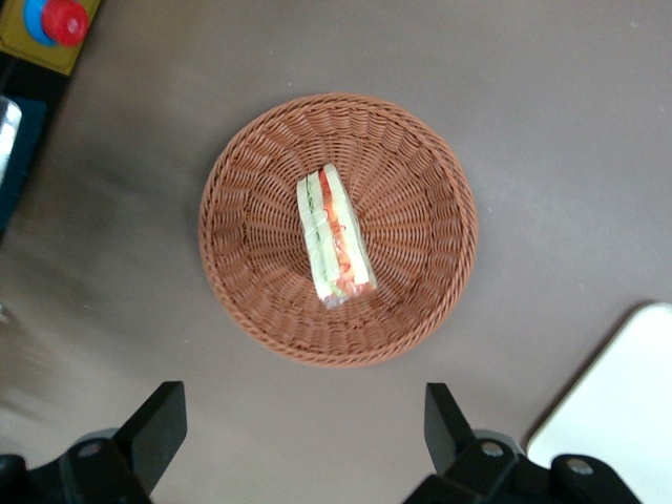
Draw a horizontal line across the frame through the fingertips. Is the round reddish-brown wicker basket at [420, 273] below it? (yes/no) no
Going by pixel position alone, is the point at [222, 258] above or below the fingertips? above
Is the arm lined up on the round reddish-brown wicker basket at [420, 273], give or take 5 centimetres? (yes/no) no
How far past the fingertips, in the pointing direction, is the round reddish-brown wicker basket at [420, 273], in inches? 12.3
